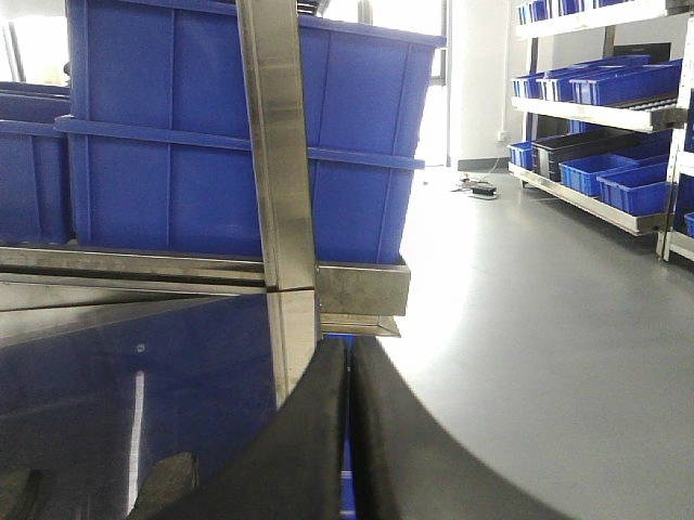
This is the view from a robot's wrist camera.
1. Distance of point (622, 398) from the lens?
That's 196.1 centimetres.
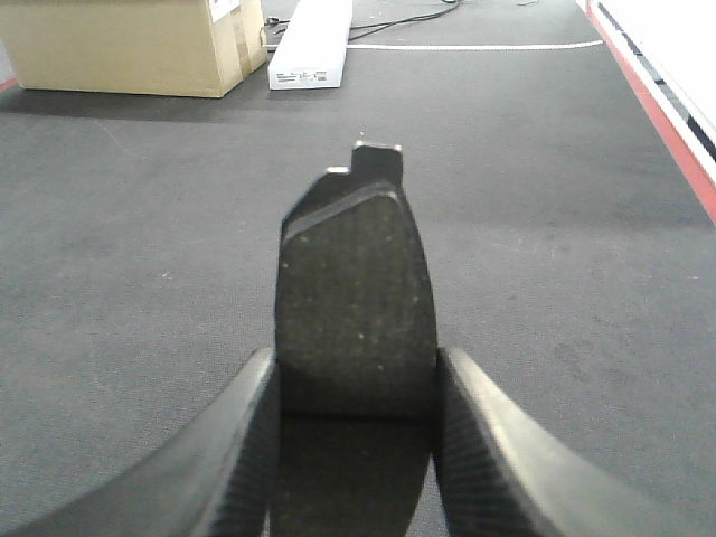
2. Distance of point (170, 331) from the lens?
That's 53.4 centimetres.
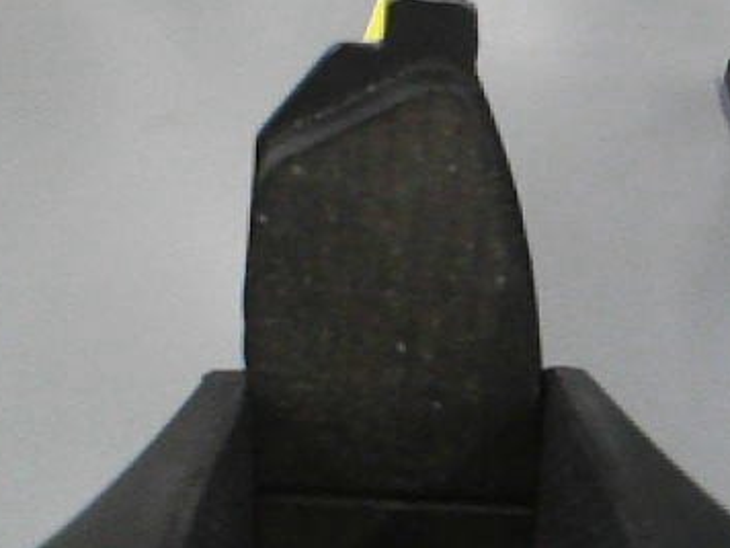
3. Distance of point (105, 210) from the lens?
That's 196.5 centimetres.
